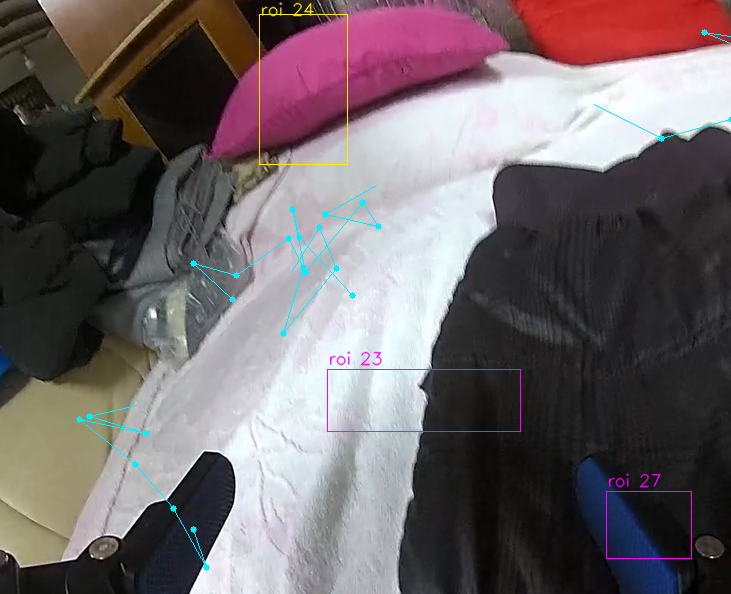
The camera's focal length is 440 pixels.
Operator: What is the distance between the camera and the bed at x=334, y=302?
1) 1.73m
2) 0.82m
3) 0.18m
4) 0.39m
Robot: 4
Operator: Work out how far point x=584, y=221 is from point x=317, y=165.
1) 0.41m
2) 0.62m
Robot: 1
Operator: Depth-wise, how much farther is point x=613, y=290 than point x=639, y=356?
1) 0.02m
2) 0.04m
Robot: 2
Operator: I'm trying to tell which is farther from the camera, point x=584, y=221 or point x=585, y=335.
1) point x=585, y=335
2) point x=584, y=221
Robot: 2
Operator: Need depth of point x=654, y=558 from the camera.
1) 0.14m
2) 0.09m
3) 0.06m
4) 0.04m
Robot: 3
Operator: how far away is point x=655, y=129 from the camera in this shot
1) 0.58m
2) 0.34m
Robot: 2
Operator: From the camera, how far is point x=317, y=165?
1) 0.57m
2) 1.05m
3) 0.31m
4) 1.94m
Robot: 1
